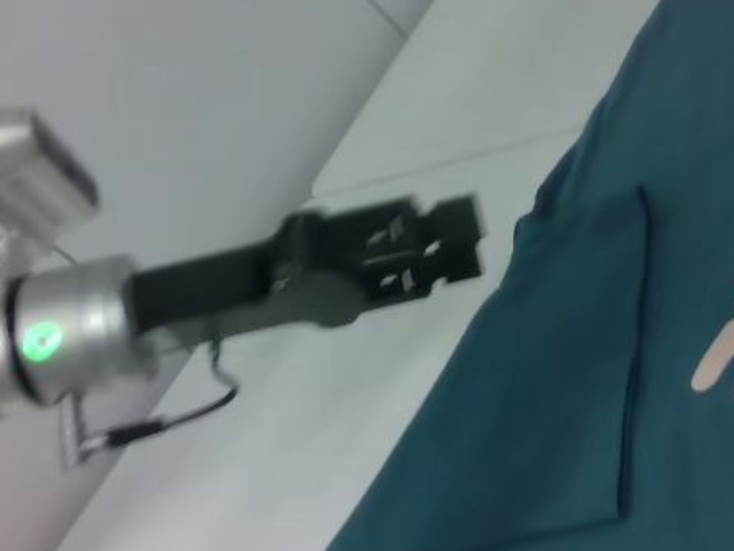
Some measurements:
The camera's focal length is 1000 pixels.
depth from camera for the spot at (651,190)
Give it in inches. Approximately 20.1 inches
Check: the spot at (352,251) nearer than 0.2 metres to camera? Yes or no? No
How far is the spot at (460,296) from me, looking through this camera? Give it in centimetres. Approximately 59.9 centimetres
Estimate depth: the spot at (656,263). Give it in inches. Approximately 18.5 inches
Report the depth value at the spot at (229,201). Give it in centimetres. Approximately 98.0 centimetres
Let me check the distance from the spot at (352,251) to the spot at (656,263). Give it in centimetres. Approximately 14.9 centimetres
